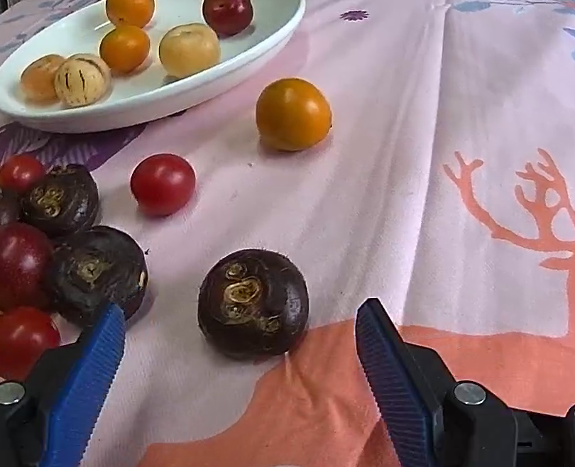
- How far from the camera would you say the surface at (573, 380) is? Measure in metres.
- about 0.123 metres
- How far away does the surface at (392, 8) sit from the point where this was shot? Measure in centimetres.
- about 35.2 centimetres
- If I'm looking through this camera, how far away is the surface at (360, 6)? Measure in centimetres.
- about 36.0 centimetres
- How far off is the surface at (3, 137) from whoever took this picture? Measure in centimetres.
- about 27.7 centimetres
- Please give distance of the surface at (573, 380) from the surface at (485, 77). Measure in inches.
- about 7.7 inches
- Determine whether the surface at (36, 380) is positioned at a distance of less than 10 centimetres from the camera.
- yes
